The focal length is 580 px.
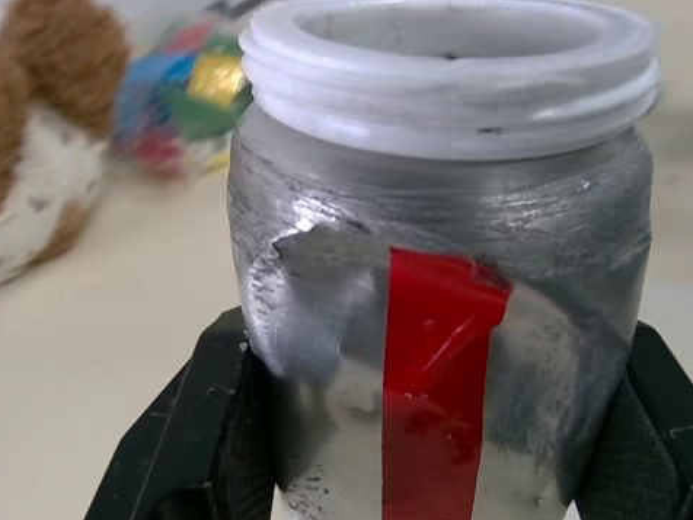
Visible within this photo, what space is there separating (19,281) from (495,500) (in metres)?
0.37

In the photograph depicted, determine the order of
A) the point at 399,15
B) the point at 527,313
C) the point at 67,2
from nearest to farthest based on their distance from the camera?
1. the point at 527,313
2. the point at 399,15
3. the point at 67,2

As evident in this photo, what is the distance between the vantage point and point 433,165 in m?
0.05

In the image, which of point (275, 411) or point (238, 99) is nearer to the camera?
point (275, 411)

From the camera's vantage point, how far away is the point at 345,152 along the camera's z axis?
0.183 feet

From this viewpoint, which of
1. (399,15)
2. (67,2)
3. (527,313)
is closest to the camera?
(527,313)

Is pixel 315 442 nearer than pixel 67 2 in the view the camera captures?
Yes

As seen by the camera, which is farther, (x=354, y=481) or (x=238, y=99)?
(x=238, y=99)

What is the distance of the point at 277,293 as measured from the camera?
6.3 centimetres

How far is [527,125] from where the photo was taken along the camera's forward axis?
0.171 feet

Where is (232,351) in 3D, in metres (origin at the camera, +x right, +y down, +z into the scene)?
(-0.014, 0.012, 0.073)

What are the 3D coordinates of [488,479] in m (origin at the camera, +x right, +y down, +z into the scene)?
(0.016, 0.025, 0.066)

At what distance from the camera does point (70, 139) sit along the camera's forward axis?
308mm

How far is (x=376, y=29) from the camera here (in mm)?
80

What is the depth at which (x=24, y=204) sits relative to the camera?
0.928ft

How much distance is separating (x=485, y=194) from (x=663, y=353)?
0.04 meters

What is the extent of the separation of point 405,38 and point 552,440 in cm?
5.6

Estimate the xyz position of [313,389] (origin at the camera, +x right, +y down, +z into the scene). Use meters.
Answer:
(-0.004, 0.015, 0.066)

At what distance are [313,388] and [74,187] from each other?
0.28 m

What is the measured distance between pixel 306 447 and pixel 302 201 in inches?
1.24

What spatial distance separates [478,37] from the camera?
8.0 cm

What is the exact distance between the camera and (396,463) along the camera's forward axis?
66mm

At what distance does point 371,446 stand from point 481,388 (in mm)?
15
